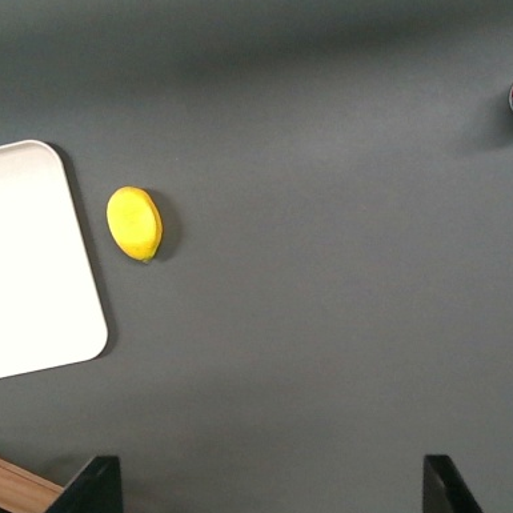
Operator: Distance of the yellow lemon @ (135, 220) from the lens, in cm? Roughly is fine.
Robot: 57
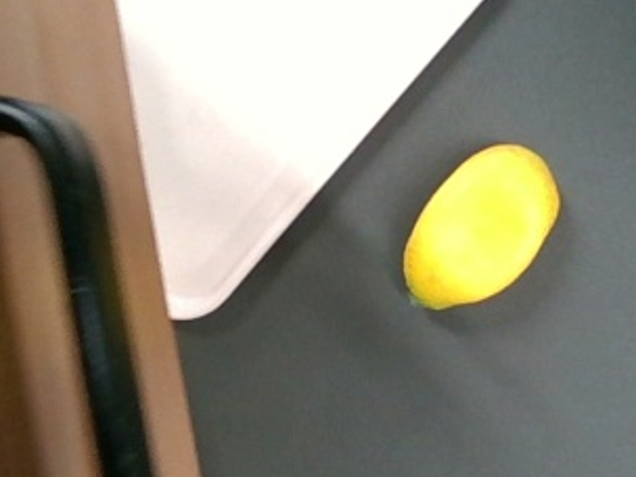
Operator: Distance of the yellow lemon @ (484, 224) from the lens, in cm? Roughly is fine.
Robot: 36
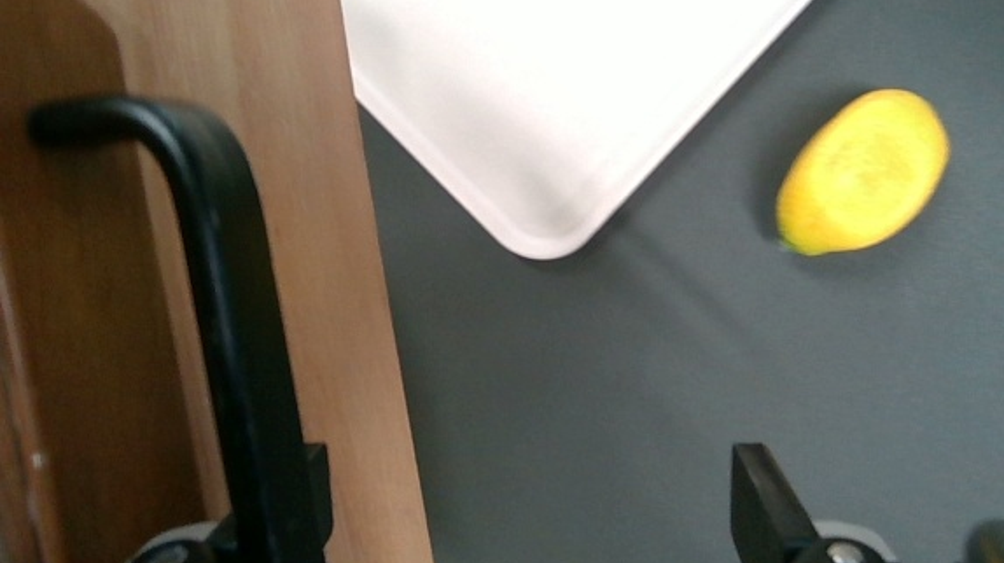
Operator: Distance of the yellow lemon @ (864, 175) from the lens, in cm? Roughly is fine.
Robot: 29
